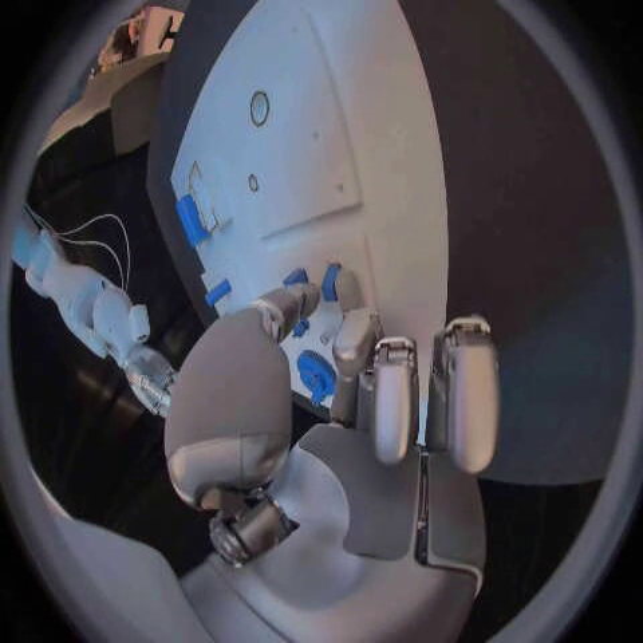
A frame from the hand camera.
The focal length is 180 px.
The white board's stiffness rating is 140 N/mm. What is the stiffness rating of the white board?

140 N/mm

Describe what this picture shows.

A grey robot hand reaches toward blue parts on a white board, with another robot arm at the left and a dark background.

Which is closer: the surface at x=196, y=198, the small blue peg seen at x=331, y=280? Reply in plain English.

The small blue peg seen at x=331, y=280.

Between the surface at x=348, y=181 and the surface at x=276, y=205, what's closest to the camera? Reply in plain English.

The surface at x=348, y=181 is nearer.

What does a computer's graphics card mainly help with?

Drawing images on the screen

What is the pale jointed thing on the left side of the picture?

Another robot arm

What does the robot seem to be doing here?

It seems to be handling a small blue part at a white board.

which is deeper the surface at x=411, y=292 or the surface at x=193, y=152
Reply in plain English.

It's the surface at x=193, y=152.

